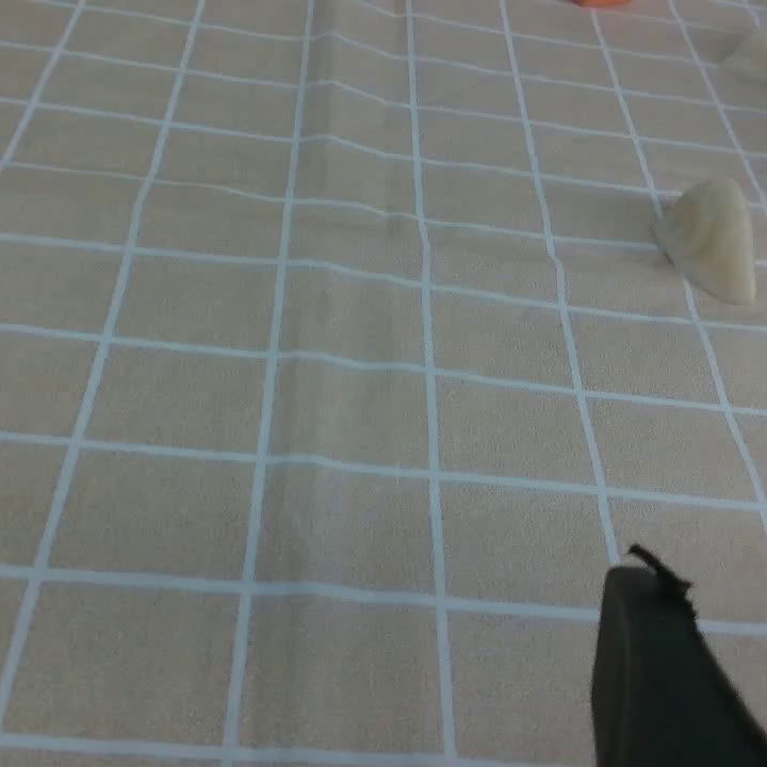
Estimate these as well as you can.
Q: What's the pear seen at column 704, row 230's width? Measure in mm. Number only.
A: 36
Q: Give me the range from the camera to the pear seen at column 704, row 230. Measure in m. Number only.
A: 0.370
